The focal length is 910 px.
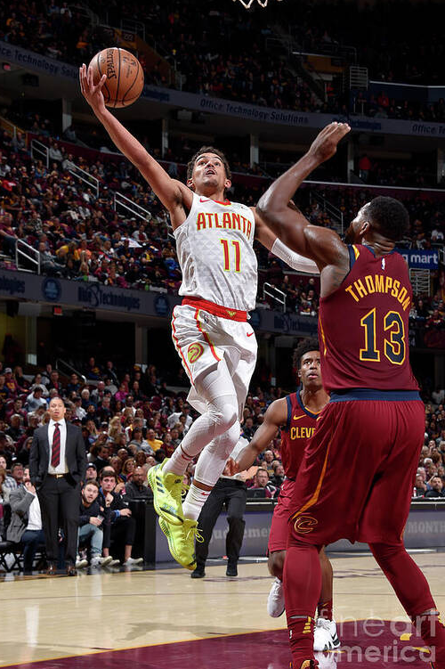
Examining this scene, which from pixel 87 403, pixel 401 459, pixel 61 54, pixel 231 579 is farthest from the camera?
pixel 61 54

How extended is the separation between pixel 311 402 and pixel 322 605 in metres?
1.46

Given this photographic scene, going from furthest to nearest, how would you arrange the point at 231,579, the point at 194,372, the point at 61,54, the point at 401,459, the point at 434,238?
the point at 434,238, the point at 61,54, the point at 231,579, the point at 194,372, the point at 401,459

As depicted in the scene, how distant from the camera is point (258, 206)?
480 centimetres

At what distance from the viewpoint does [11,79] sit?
28393mm

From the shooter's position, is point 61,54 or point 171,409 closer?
point 171,409

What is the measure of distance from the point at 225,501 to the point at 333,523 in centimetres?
692

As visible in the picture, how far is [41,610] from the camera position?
7.85m

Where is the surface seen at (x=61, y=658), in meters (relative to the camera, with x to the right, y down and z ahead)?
(-1.00, 2.02, 5.67)

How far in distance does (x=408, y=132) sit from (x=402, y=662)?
3293 cm

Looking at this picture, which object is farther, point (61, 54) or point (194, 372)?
point (61, 54)

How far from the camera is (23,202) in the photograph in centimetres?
2264

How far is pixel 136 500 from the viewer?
1238 centimetres

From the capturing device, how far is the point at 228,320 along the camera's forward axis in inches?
232

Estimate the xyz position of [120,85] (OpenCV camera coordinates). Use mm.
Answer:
(-669, -1637, 5950)

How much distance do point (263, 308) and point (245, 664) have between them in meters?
21.4

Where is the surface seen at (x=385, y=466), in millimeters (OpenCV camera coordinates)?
(819, 661, 4540)

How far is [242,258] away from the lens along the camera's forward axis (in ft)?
19.6

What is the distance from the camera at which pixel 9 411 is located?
16.6 m

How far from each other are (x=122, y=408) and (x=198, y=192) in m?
13.4

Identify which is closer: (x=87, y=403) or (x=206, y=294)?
(x=206, y=294)

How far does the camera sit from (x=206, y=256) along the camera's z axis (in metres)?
5.88

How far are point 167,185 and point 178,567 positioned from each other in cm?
761
